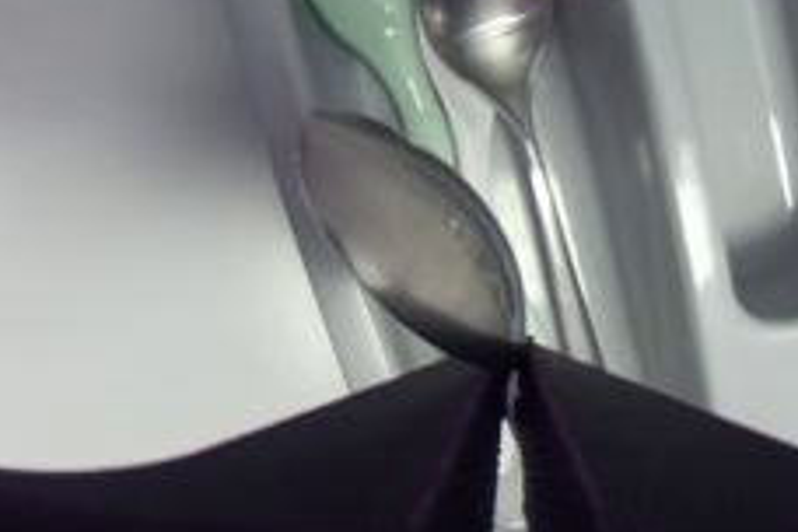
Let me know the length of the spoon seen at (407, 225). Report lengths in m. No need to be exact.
It's about 0.04 m long.

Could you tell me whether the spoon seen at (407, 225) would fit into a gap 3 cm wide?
Yes

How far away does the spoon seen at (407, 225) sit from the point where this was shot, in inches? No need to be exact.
It's 4 in away.

